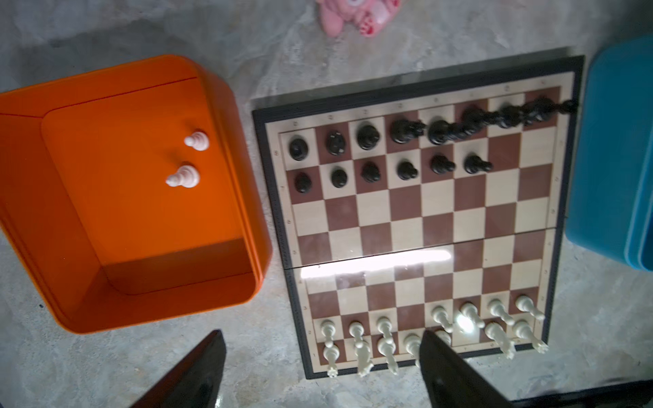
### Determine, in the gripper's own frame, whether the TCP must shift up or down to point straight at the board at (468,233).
Down

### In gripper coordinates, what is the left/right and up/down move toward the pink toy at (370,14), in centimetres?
Right: 3.9 cm and up: 13.2 cm

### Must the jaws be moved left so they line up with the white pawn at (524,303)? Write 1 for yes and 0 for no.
0

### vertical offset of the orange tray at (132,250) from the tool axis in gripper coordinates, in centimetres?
Down: 5.5 cm

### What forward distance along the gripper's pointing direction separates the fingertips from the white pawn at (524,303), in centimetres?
11.2 cm

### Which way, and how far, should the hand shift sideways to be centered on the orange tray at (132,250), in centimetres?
Left: 19.6 cm

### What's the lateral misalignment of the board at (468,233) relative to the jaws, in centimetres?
Right: 14.9 cm

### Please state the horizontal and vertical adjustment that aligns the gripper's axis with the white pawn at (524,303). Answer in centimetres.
Right: 21.9 cm and down: 10.6 cm

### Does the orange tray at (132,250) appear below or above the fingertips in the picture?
Above

